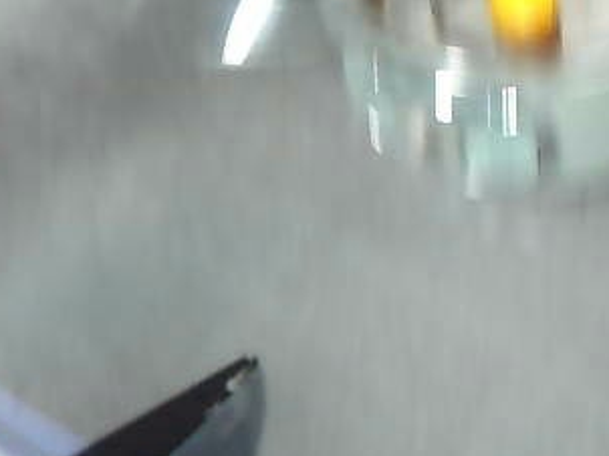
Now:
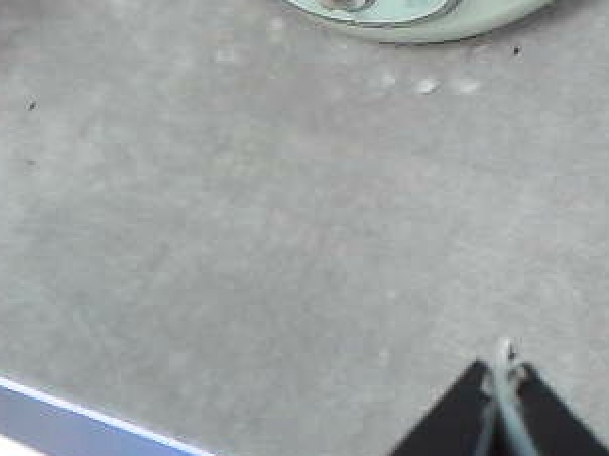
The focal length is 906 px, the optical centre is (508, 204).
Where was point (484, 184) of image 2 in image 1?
[536, 340]
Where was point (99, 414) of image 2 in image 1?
out of view
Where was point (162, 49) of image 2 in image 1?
[246, 118]
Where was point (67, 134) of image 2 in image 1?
[140, 186]
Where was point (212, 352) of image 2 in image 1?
hidden
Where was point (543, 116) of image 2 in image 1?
[604, 282]
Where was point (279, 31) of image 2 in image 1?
[363, 126]
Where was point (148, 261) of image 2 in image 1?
[199, 340]
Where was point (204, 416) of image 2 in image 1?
out of view
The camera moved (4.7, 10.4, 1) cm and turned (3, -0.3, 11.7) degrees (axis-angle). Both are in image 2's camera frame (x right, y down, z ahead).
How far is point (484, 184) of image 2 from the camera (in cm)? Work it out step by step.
Same point in image 1: (536, 340)
Lens distortion: small
Corrected for the turn = (536, 340) rotated by (-3, 0.3, -11.7) degrees = (573, 380)
Shift in y = 380 - 184 = 196 px
Pixels from centre = 380 - 204 = 176 px
Depth = (focal length * move down - pixels from centre * move ahead) / shift = (906 * 10.4 - 176 * 1) / 196 = (9422.4 - 176) / 196 = 9246.4 / 196 = 47.2 cm
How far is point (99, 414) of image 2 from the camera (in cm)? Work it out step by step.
Same point in image 1: out of view, so can't triangulate
Depth by eye: about 45.9 cm
